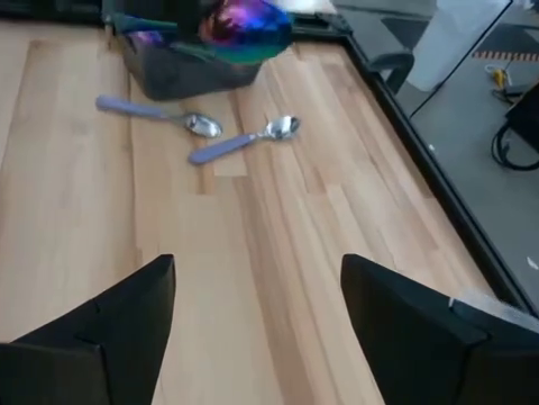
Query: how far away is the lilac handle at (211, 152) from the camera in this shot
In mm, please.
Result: about 455 mm
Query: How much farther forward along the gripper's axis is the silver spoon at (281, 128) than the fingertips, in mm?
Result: about 412 mm
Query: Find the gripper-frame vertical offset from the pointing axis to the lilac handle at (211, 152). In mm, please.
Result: down by 44 mm
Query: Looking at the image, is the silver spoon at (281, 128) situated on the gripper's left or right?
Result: right
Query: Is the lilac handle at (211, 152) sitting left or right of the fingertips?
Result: left
